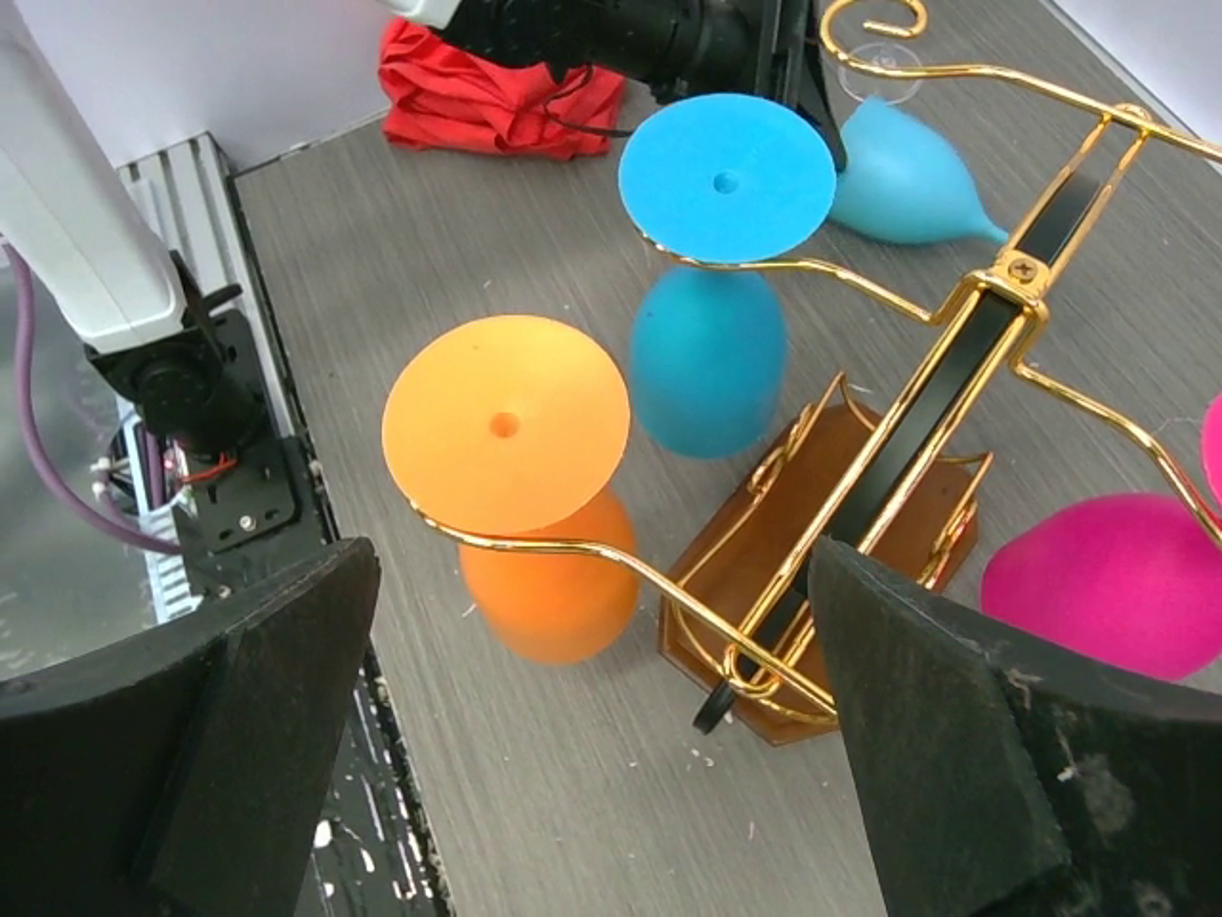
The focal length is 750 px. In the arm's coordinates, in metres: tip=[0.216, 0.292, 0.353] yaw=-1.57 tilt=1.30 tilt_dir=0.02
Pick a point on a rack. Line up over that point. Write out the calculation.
Rack: at (993, 291)
Spot straight below the gripper: (645, 727)
Offset right in the picture ~ 0.115 m
Offset up in the picture ~ 0.091 m
Picture right, in the arm's axes = (cos(yaw), sin(yaw)) = (cos(-1.57), sin(-1.57)) = (0.001, -1.000)
Picture up, in the arm's axes = (-sin(yaw), cos(yaw)) = (1.000, 0.001)
Move = offset right * picture right + offset up * picture up = 0.115 * (0.001, -1.000) + 0.091 * (1.000, 0.001) = (0.091, -0.115) m
Goal = tip + move = (0.216, 0.292) + (0.091, -0.115) = (0.307, 0.177) m
Distance to move = sqrt(0.091**2 + (-0.115)**2) = 0.147 m
Lined up to begin with (within 0.02 m)? 0.147 >= 0.02, so no
